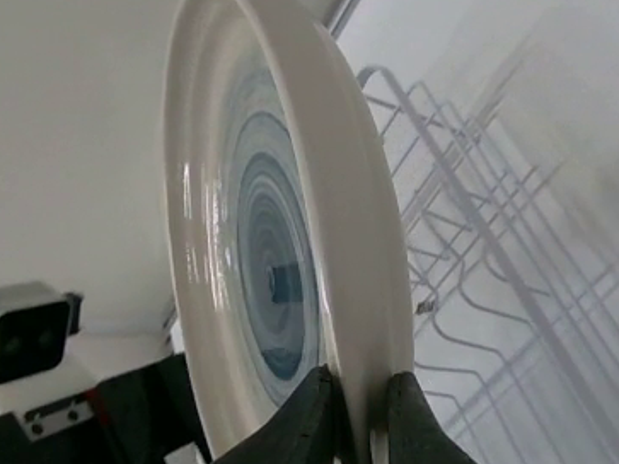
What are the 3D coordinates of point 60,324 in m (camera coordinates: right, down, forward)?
(-0.129, 0.049, 0.362)

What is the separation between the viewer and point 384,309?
0.134 meters

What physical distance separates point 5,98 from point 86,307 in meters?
0.434

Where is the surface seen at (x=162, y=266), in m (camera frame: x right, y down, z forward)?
(-0.219, 0.055, 1.045)

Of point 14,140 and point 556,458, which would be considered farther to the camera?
point 14,140

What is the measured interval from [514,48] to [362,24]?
0.215 meters

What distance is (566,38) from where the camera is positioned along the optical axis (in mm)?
455

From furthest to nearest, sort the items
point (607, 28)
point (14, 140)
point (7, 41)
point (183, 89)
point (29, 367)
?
point (14, 140), point (7, 41), point (607, 28), point (29, 367), point (183, 89)

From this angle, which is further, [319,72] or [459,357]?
[459,357]

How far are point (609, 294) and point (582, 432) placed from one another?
9.4cm

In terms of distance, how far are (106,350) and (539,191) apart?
842mm

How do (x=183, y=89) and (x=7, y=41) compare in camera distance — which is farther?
(x=7, y=41)

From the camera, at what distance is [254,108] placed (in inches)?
8.22

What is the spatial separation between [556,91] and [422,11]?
0.599 feet

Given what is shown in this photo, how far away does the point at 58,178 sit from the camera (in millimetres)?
833

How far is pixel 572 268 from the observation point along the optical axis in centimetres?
43.4

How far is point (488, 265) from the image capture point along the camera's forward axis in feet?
1.638

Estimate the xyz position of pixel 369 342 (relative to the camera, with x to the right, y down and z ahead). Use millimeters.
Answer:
(12, 22, 132)

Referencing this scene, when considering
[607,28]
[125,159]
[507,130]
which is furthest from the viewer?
[125,159]

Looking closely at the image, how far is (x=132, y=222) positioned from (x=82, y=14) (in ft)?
1.082

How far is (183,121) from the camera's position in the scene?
0.246 metres

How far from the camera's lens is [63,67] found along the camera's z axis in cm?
71.4

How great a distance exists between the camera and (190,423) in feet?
1.216
